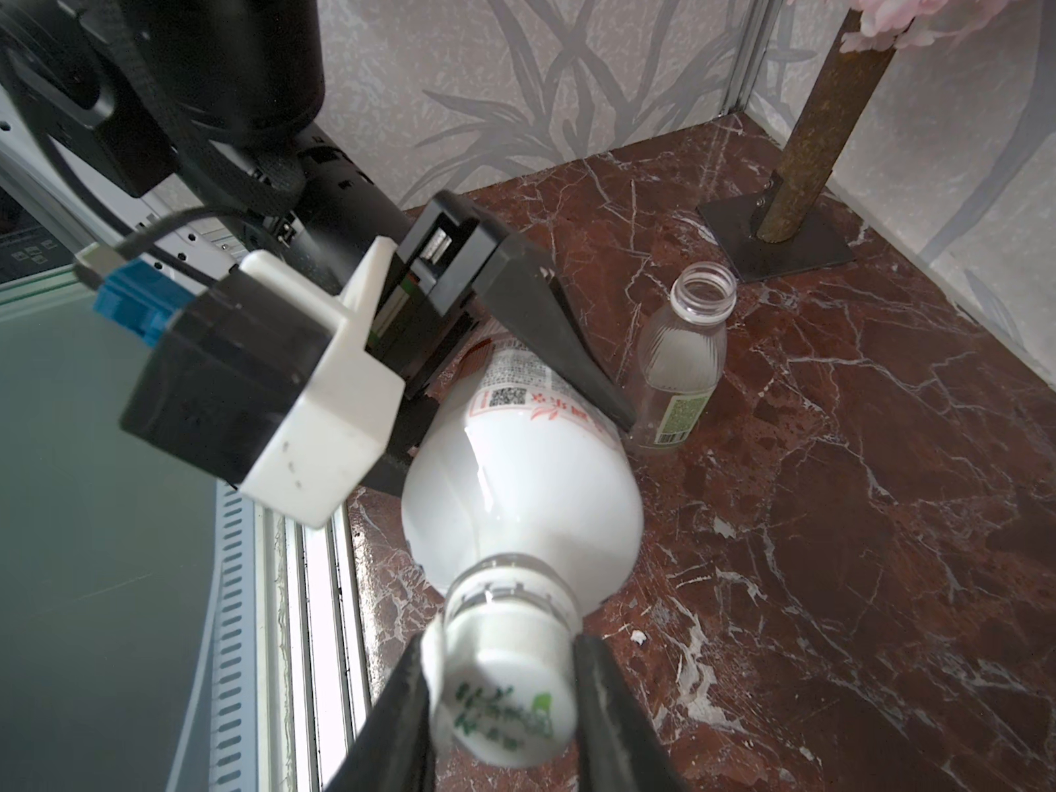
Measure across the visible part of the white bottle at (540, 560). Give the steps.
True span: about 6.7 cm
Edge pixels: (402, 511), (619, 588)
Apparent span = sqrt((619 - 402)^2 + (588 - 511)^2) = 230 px
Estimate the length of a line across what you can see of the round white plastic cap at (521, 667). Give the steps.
True span: about 2.3 cm
Edge pixels: (444, 663), (573, 670)
Apparent span = sqrt((573 - 444)^2 + (670 - 663)^2) = 129 px
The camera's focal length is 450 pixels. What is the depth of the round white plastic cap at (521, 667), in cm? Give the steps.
Depth = focal length * true span / apparent span = 450 * 2.3 / 129 = 8.0 cm
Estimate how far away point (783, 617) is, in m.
0.368
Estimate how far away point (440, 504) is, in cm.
12.3
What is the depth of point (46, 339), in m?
0.604
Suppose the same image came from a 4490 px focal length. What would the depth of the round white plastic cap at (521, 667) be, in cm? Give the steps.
Depth = focal length * true span / apparent span = 4490 * 2.3 / 129 = 80.1 cm
